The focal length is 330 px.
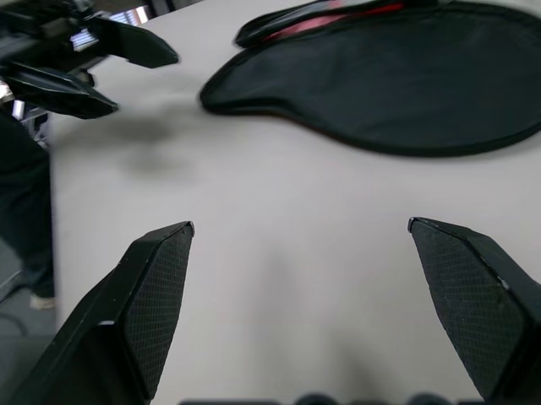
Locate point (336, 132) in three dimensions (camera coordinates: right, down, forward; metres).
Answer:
(0.048, -0.049, 0.232)

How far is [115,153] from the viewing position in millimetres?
280

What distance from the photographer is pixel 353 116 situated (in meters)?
0.239

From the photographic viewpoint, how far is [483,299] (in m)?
0.069

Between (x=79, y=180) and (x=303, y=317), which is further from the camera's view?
(x=79, y=180)

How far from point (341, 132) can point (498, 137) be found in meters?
0.095

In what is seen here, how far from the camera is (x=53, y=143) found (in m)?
0.314

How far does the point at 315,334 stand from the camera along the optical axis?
143 mm

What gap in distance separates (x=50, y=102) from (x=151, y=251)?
0.199 metres

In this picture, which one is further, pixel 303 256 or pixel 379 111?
pixel 379 111

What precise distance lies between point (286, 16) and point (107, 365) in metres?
0.383

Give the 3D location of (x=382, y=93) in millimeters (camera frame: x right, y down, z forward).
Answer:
(89, -84, 253)

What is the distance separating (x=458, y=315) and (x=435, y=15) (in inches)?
12.80

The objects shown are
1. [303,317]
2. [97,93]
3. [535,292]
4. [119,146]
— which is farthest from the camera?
[119,146]

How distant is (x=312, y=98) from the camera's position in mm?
264

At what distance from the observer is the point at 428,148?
0.204 meters

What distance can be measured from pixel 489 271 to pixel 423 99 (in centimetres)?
20.6

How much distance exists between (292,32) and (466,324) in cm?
33.6

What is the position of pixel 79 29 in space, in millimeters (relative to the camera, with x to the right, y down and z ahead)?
(-141, -129, 243)

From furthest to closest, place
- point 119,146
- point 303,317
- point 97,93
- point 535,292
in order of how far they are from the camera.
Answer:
point 119,146
point 97,93
point 303,317
point 535,292

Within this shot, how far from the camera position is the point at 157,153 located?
268 millimetres

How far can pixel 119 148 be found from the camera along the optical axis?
0.284 meters
